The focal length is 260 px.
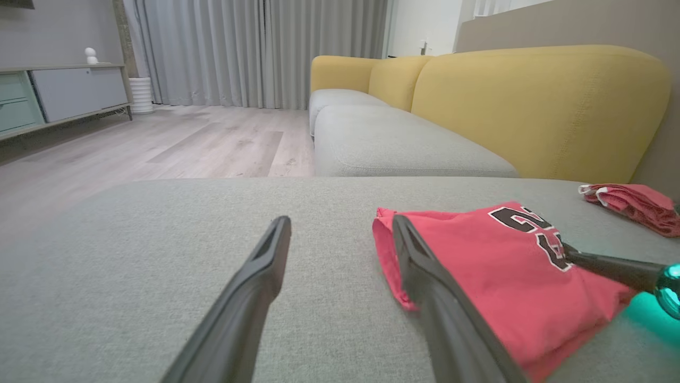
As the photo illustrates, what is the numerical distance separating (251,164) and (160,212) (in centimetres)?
127.1

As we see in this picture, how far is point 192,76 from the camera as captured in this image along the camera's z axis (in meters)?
3.23

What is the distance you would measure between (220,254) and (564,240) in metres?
0.40

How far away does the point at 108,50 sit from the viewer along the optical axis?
96.50 inches

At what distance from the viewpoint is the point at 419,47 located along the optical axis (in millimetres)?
2223

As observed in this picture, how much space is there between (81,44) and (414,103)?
2.89 metres

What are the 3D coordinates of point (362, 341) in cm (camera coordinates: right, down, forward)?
(1.7, 10.2, 18.9)

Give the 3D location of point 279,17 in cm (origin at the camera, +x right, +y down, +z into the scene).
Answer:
(-72.9, -224.0, 308.3)

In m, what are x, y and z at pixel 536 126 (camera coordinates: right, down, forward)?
(0.563, -0.219, 0.726)

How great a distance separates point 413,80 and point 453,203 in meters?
1.50

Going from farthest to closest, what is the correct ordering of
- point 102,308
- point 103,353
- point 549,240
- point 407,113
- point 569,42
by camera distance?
point 407,113
point 569,42
point 549,240
point 102,308
point 103,353

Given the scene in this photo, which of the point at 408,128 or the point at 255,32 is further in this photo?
the point at 255,32

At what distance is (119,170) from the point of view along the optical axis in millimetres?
1364

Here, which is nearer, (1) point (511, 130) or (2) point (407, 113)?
(1) point (511, 130)

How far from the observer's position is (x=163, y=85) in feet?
10.58

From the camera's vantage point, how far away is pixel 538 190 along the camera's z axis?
1.519 ft

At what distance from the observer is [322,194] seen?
15.27 inches

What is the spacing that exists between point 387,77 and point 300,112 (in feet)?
4.78

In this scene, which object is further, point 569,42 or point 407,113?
point 407,113

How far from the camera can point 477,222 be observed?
25.5 cm

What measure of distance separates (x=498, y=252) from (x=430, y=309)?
0.19m

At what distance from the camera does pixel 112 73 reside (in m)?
2.11

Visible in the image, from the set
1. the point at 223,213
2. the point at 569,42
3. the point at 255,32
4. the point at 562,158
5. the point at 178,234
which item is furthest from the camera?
the point at 255,32
